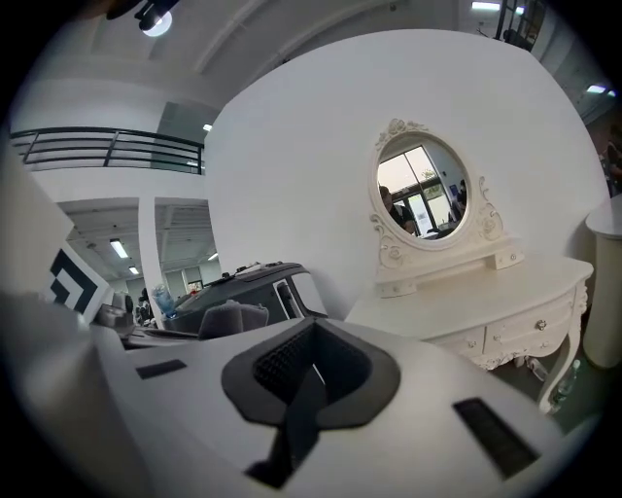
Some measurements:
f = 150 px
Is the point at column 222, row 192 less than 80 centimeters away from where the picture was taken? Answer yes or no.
no

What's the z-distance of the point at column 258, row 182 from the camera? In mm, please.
around 1159 millimeters

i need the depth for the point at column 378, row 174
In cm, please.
around 70.8 centimeters

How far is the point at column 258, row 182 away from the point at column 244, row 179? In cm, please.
around 23.6 centimeters

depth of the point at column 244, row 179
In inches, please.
around 49.7 inches

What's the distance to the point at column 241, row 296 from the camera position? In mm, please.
around 421 millimeters

